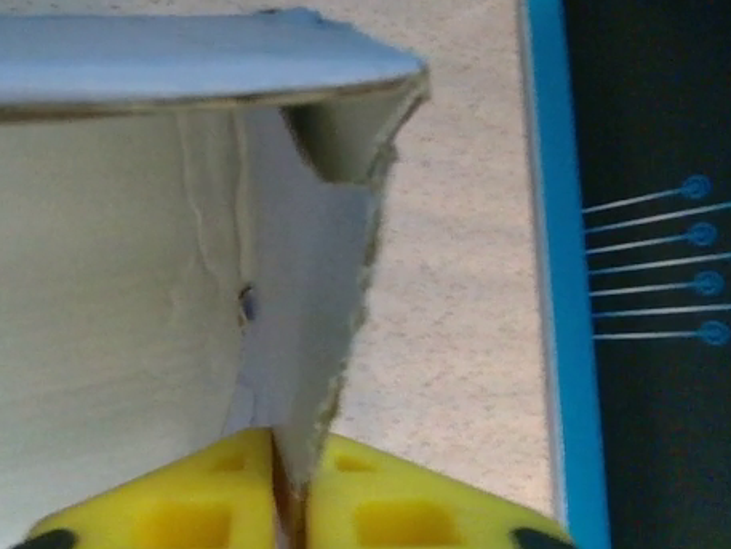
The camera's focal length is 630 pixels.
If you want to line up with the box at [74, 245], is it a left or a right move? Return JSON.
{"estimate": "left"}
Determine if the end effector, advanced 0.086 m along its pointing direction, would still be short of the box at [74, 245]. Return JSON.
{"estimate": true}
